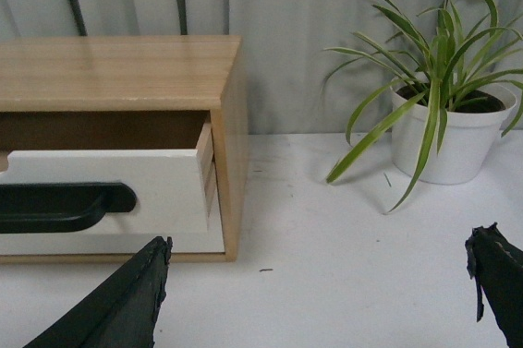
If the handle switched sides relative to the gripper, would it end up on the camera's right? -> Yes.
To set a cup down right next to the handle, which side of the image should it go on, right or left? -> Left.
